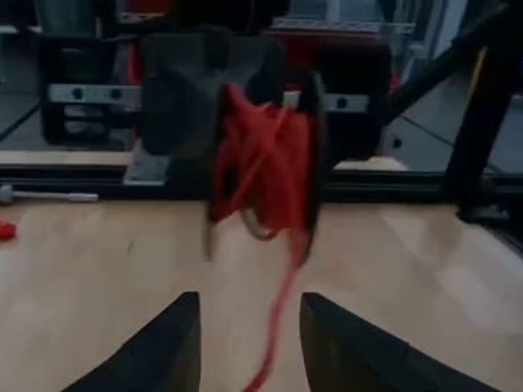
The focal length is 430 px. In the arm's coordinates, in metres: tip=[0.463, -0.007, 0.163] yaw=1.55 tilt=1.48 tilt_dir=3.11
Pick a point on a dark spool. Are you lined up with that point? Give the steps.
Dark spool: at (313, 144)
Going straight down, the gripper lands: below the picture
Gap right in the picture ≈ 0.018 m
Gap up in the picture ≈ 0.033 m
Picture right, in the arm's axes = (cos(yaw), sin(yaw)) = (cos(1.55), sin(1.55)) = (0.021, 1.000)
Picture up, in the arm's axes = (-sin(yaw), cos(yaw)) = (-1.000, 0.021)
Move = gap right * picture right + gap up * picture up = 0.018 * (0.021, 1.000) + 0.033 * (-1.000, 0.021) = (-0.033, 0.019) m
Goal = tip + move = (0.463, -0.007) + (-0.033, 0.019) = (0.430, 0.012) m
Distance to move = sqrt((-0.033)^2 + 0.019^2) = 0.038 m
Lined up (within 0.02 m)? 0.038 >= 0.02, so no
